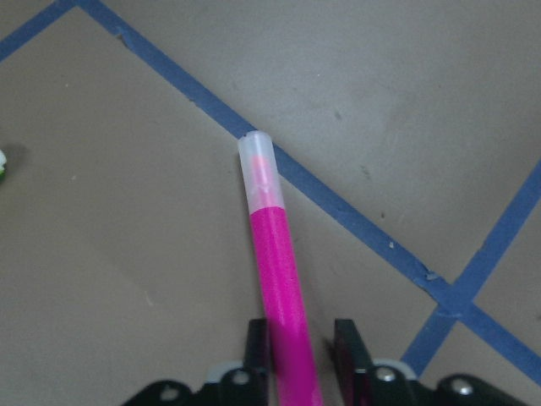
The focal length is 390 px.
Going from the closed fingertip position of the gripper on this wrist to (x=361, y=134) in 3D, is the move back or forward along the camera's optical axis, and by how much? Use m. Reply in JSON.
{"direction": "forward", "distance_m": 0.030}

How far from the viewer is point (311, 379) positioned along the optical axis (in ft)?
0.47

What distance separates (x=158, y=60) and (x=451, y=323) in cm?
18.3

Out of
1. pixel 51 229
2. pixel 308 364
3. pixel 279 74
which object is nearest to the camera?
pixel 308 364

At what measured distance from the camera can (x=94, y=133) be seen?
184 mm

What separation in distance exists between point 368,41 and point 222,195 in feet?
0.38

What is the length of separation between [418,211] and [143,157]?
0.420 ft

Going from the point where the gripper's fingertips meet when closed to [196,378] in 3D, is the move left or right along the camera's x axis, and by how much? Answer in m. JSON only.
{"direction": "left", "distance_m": 0.041}

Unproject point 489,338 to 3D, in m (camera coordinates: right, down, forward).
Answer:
(0.090, 0.056, 0.162)

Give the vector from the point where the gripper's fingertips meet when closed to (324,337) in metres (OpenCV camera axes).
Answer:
(0.009, -0.003, 0.000)

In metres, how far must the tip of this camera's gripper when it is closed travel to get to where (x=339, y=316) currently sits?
0.02

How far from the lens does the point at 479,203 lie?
18.1 centimetres

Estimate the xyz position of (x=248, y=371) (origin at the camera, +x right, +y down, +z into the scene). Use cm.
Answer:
(-0.7, 5.0, 11.7)

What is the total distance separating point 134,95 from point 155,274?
0.290 feet

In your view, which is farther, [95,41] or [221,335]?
[95,41]

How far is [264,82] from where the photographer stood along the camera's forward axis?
0.20m

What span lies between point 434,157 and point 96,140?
15.9 centimetres

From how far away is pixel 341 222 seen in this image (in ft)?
0.58

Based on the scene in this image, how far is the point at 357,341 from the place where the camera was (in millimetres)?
137

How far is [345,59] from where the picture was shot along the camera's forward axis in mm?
203

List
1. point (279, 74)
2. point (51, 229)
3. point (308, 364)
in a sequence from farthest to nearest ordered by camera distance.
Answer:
1. point (279, 74)
2. point (51, 229)
3. point (308, 364)

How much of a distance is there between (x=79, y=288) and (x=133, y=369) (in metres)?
0.04

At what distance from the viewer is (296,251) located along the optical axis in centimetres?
17.1

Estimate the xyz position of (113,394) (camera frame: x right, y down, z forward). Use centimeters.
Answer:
(-6.1, 7.3, 15.0)

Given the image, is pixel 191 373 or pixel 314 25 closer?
pixel 191 373

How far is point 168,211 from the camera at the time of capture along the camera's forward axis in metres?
0.17

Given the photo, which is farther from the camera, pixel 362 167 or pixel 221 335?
pixel 362 167
